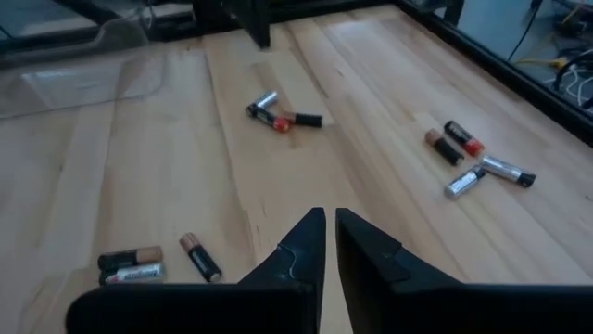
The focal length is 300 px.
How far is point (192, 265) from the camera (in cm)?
25.7
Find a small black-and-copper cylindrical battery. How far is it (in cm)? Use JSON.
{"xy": [433, 137], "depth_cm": 33.6}
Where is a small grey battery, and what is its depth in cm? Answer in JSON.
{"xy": [466, 181], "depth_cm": 29.5}
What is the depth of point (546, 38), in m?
2.155
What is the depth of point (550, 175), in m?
0.307
